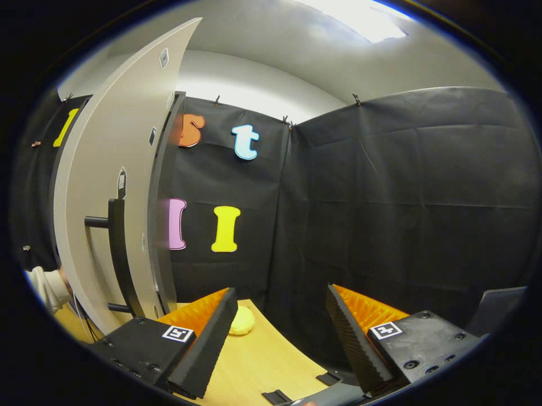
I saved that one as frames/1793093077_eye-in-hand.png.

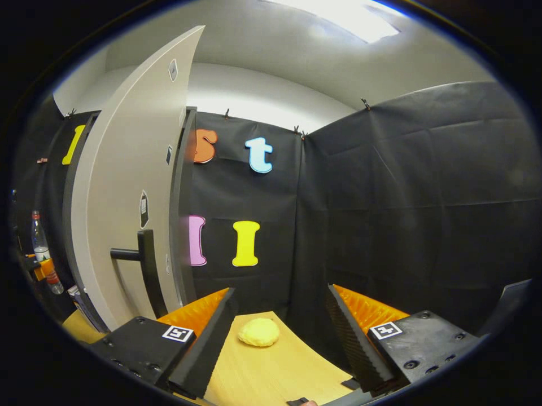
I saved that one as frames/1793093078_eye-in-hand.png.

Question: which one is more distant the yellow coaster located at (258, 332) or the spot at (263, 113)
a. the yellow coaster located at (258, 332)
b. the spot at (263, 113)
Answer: b. the spot at (263, 113)

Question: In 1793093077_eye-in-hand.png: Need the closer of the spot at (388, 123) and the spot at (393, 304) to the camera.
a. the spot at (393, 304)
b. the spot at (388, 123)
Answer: a. the spot at (393, 304)

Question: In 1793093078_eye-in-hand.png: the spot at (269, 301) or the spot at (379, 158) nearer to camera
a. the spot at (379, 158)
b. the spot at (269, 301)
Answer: a. the spot at (379, 158)

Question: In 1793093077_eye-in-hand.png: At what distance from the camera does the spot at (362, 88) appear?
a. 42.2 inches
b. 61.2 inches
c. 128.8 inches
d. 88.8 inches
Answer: b. 61.2 inches

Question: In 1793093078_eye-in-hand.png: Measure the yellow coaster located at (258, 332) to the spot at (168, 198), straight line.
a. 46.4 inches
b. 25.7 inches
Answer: b. 25.7 inches

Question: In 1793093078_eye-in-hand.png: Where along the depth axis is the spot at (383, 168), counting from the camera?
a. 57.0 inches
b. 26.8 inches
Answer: b. 26.8 inches

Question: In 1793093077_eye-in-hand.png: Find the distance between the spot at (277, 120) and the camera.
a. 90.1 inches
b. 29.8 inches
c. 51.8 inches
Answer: c. 51.8 inches

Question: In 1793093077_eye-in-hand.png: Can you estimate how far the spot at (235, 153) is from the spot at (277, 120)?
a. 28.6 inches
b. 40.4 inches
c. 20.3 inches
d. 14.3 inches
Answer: c. 20.3 inches

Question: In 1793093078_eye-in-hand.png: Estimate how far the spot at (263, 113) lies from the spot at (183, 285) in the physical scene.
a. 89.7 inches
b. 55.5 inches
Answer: b. 55.5 inches

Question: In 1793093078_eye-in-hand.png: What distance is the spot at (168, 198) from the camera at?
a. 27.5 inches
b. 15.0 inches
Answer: b. 15.0 inches

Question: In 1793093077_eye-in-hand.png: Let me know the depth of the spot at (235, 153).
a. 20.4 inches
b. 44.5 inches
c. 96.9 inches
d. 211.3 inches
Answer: b. 44.5 inches

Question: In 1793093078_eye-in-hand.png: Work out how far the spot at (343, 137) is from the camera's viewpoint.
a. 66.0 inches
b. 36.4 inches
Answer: b. 36.4 inches

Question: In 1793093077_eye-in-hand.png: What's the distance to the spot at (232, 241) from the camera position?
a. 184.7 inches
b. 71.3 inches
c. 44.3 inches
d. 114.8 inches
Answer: c. 44.3 inches

